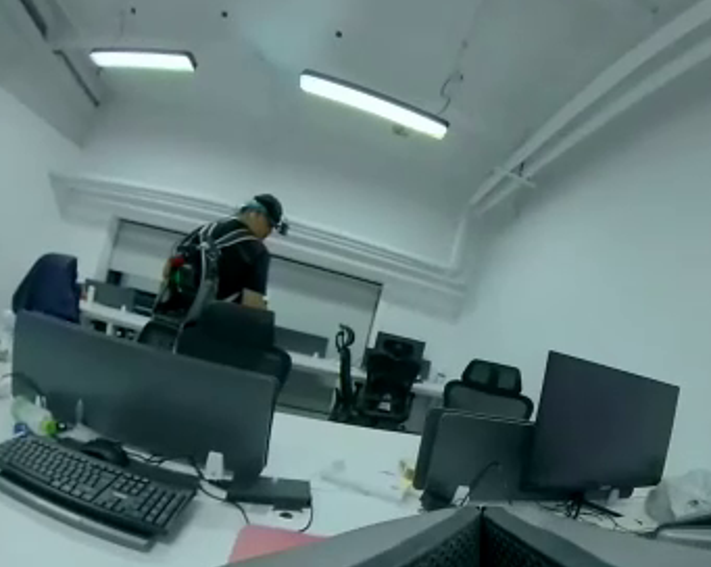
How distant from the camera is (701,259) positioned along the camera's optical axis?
2.723 feet

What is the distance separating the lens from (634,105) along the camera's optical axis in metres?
1.582

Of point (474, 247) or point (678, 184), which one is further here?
point (474, 247)

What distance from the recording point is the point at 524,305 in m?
2.342

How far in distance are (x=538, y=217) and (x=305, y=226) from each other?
2.304 meters

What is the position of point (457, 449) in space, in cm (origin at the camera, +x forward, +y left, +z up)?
(68.7, -23.5, -41.5)

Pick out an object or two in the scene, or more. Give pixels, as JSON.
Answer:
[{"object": "person", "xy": [234, 259]}]

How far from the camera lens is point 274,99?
350.6cm

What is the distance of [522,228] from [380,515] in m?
2.962

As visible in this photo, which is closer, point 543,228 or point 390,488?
point 390,488

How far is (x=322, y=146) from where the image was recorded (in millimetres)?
3691

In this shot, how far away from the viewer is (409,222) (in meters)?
3.591

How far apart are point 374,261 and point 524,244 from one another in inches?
67.72

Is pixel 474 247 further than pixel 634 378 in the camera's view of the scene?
Yes

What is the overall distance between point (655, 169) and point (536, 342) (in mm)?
1423

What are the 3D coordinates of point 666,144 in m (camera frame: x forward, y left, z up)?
(1.206, -1.644, 0.939)

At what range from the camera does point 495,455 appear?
682 mm

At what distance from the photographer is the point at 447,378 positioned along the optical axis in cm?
357.4
